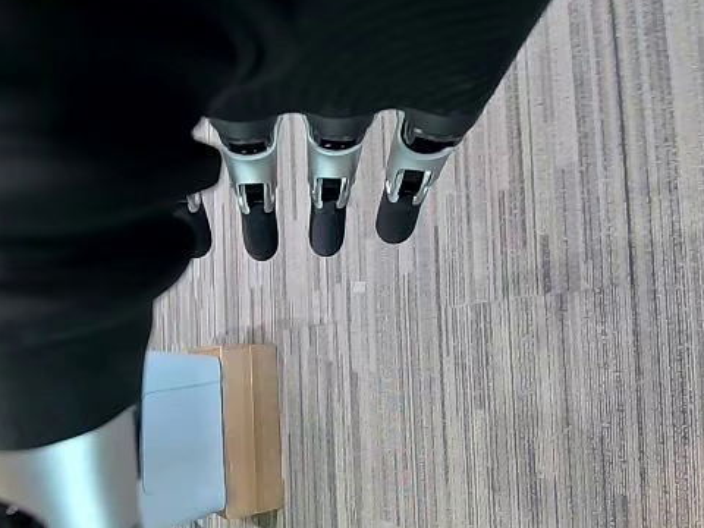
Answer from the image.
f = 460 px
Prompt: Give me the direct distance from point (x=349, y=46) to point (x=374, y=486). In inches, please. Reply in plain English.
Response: Between point (x=349, y=46) and point (x=374, y=486), the distance is 35.8 inches.

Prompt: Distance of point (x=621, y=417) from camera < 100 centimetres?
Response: Yes.

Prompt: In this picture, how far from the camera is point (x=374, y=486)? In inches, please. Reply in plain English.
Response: Point (x=374, y=486) lies at roughly 33.7 inches from the camera.

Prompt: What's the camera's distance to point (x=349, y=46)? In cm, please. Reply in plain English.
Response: The camera sees point (x=349, y=46) at a depth of 7.0 centimetres.

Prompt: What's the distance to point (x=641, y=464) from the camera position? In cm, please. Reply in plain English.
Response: Along the camera's viewing axis, point (x=641, y=464) is 54.5 centimetres out.

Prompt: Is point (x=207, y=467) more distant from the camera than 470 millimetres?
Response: Yes.

